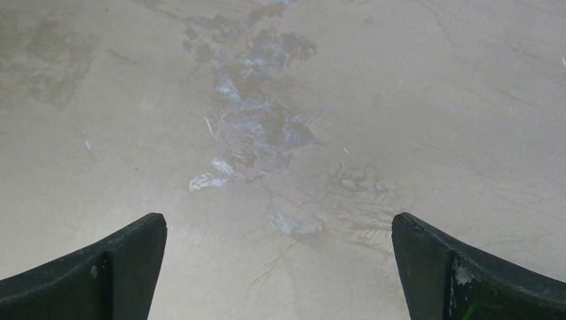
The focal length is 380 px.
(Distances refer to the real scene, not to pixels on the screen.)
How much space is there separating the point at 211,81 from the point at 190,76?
2.1cm

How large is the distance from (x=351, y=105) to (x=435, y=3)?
126mm

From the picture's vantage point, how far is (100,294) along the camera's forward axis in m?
0.094

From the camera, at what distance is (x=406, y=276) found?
13.1cm

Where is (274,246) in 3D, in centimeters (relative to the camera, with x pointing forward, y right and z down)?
(31.8, -0.7, 7.3)

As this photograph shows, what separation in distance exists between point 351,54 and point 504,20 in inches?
5.57

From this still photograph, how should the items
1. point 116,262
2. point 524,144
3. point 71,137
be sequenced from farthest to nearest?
point 71,137 > point 524,144 > point 116,262

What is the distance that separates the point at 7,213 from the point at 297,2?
331mm

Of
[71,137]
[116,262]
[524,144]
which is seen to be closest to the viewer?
[116,262]

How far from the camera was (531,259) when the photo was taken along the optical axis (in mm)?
301

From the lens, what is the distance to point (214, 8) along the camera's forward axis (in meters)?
0.376

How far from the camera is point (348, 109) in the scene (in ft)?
1.121

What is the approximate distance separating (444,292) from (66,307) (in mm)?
92

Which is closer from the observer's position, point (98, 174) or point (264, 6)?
point (98, 174)

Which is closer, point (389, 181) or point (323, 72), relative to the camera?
point (389, 181)

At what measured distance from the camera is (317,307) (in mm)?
304

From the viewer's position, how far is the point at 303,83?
0.350 metres

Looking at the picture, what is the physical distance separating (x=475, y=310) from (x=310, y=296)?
236 millimetres

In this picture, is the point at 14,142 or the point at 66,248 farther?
the point at 14,142

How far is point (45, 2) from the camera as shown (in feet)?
1.283

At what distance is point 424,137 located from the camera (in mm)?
331

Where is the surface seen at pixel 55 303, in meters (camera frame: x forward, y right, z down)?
(0.075, -0.046, 0.029)

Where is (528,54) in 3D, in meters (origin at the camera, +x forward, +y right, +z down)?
(0.342, 0.218, -0.094)
